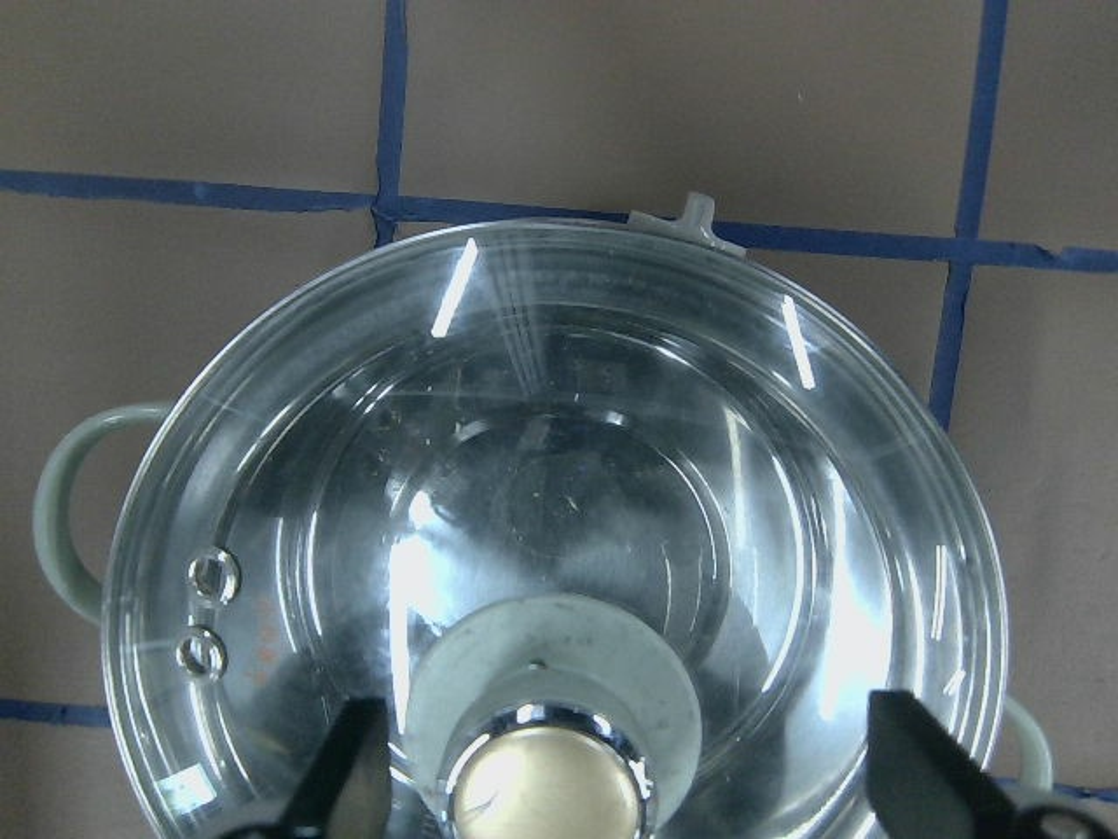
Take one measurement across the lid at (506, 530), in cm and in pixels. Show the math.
True size ≈ 22.8 cm
Edges: (117, 530), (987, 530)
Apparent size = 987 − 117 = 870 px
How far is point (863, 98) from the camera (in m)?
0.33
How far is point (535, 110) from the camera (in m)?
0.33
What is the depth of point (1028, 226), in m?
0.33
